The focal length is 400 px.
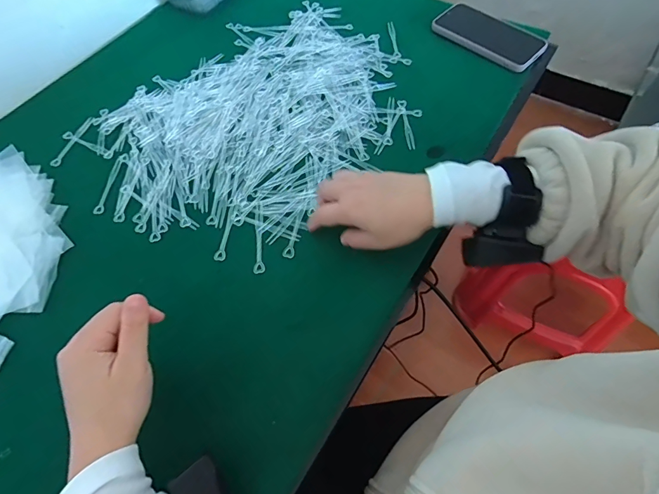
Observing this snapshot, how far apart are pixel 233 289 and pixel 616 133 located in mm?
395

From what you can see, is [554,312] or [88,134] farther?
[554,312]

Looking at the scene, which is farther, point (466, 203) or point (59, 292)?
point (59, 292)

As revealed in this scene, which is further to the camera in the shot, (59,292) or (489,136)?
(489,136)

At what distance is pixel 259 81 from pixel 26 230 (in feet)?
1.10

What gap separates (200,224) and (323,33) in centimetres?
35.8

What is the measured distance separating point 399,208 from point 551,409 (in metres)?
0.19

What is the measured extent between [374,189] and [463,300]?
0.74 metres

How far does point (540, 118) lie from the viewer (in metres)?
1.51

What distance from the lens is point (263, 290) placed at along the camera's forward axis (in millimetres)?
419

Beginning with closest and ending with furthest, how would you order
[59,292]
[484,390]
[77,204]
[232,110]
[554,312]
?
1. [484,390]
2. [59,292]
3. [77,204]
4. [232,110]
5. [554,312]

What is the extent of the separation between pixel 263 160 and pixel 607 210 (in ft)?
1.18

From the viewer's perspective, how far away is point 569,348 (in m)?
0.97

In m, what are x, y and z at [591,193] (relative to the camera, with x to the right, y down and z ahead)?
(0.213, -0.044, 0.320)

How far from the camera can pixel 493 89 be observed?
52.4 cm

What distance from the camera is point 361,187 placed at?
0.39 meters

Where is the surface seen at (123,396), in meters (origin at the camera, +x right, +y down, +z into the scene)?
(-0.146, 0.106, 0.298)

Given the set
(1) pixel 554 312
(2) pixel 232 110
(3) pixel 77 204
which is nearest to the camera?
(3) pixel 77 204

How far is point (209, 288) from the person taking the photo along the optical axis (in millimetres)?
422

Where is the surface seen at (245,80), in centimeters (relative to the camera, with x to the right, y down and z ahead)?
(-11.9, -23.6, 55.8)

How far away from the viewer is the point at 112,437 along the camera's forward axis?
0.29m

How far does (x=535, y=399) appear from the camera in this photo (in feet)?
0.86

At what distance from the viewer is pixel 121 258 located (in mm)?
444
